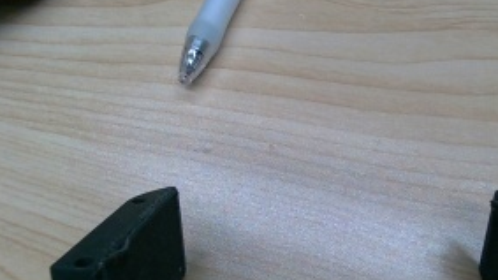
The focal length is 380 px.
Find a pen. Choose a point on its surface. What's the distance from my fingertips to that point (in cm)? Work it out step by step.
Where the fingertips would meet: pixel (330, 221), depth ≈ 11.2 cm
Pen: pixel (206, 32), depth ≈ 12.9 cm
Forward = object depth - fingertip depth = 12.9 - 11.2 = 1.7 cm
Right of the fingertips ≈ -4.0 cm
Down from the fingertips ≈ -6.3 cm
Straight-line distance = sqrt(forward^2 + right^2 + down^2) = sqrt(1.7^2 + (-4.0)^2 + (-6.3)^2) = 7.7 cm
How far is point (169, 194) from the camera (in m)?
0.084
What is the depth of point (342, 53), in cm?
13.7
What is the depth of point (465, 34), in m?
0.142
